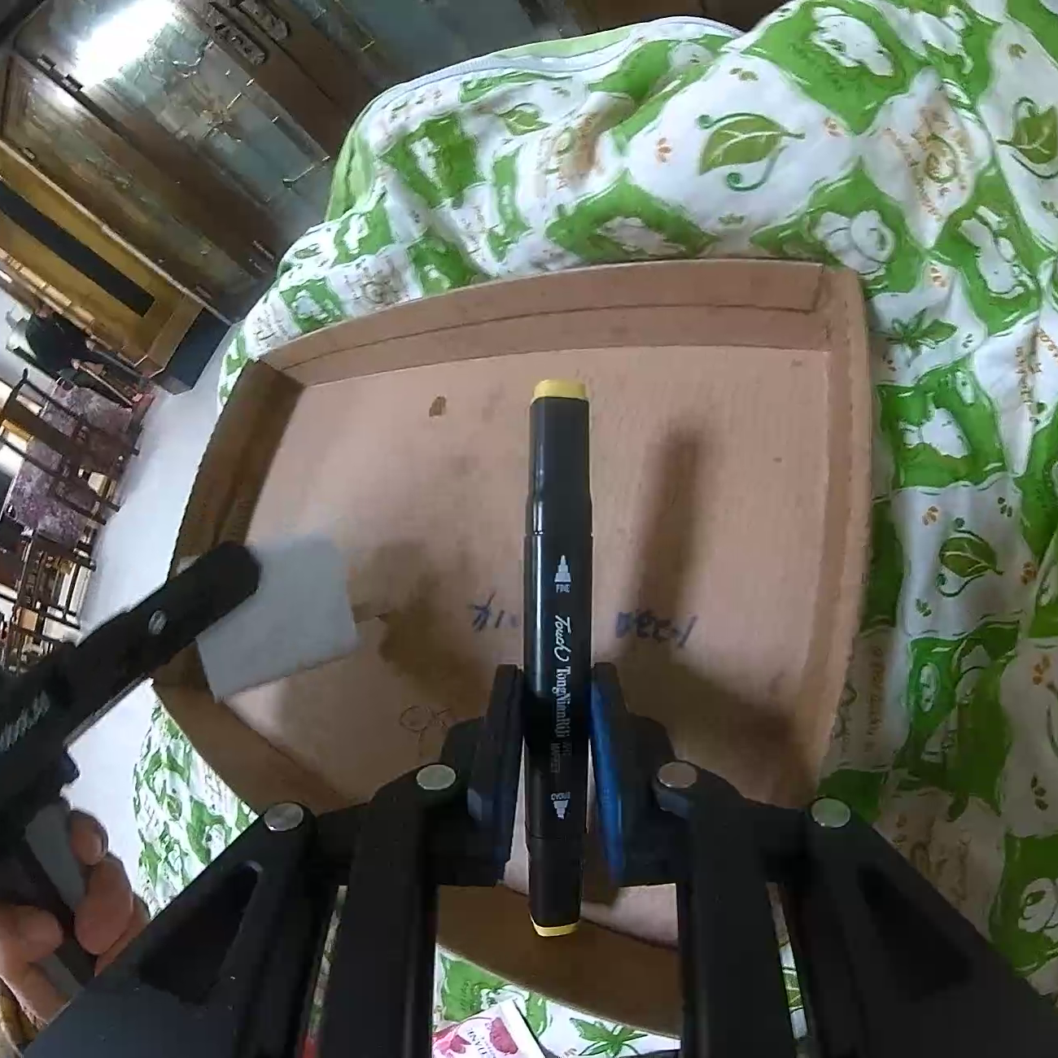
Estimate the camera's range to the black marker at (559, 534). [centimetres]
Approx. 11.0 cm
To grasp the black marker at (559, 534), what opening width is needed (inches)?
Approx. 0.6 in
